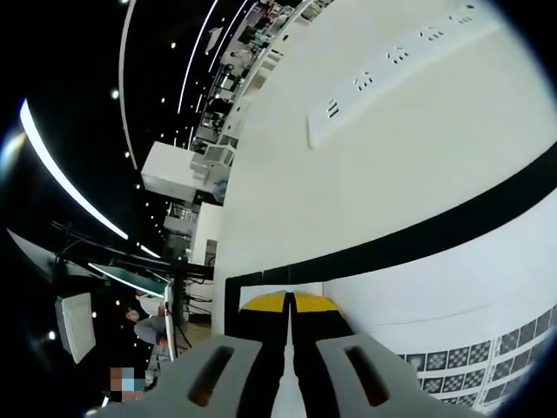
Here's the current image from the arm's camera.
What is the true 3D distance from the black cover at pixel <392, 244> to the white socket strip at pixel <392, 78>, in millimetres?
My estimate is 115 millimetres.
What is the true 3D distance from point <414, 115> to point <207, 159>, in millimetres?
My estimate is 3485 millimetres.
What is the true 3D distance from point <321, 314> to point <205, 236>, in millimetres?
My estimate is 1935 millimetres.
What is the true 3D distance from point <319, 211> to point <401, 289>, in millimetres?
My estimate is 83 millimetres.
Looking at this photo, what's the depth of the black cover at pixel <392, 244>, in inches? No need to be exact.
About 3 inches.
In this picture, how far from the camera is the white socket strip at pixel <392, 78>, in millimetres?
Depth: 89 millimetres.
